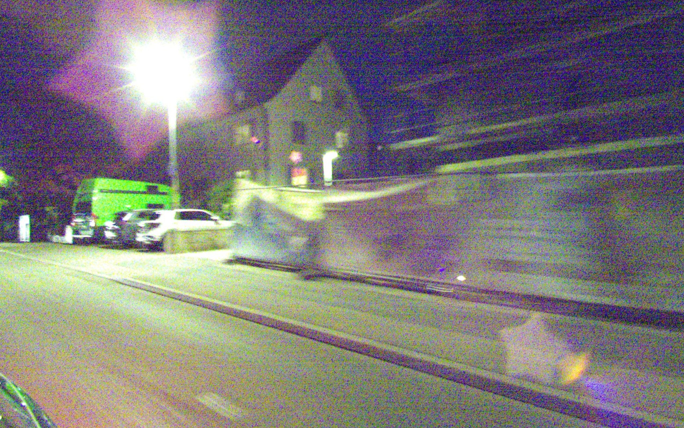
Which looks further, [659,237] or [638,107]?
[638,107]

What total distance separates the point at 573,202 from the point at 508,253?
1.13 m

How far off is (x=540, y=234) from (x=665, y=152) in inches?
235

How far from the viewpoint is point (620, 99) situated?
372 inches

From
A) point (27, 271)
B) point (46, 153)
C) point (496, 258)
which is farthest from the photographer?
point (46, 153)

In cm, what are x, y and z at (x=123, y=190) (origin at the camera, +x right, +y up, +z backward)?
(-1076, 113, -2006)

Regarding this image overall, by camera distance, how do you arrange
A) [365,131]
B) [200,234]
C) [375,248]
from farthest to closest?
[365,131] → [200,234] → [375,248]

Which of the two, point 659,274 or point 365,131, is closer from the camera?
point 659,274

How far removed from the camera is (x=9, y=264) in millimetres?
13278

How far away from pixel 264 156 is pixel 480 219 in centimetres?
1893

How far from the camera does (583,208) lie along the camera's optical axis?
529 centimetres

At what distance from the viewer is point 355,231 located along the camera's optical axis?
26.2 ft

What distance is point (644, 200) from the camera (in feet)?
16.1

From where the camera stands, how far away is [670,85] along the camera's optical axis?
9.12 m

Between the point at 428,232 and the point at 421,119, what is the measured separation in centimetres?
732

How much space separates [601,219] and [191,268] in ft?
28.9

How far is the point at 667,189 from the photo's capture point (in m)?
4.78

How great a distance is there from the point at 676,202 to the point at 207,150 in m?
27.1

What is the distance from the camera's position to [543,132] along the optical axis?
10941 mm

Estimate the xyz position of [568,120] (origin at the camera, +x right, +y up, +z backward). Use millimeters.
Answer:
(5719, 2284, -10093)

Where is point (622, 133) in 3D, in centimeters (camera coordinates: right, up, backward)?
(681, 190, -969)

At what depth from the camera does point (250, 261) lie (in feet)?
35.2

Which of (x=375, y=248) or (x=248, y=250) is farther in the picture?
(x=248, y=250)
